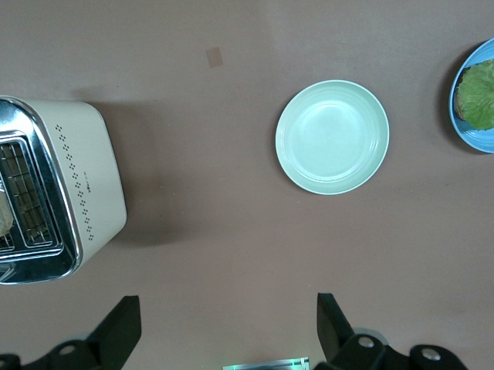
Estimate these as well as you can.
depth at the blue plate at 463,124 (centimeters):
52.7
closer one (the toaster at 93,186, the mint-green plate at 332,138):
toaster
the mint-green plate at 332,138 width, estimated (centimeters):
20.2
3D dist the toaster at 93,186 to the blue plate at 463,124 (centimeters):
63.0
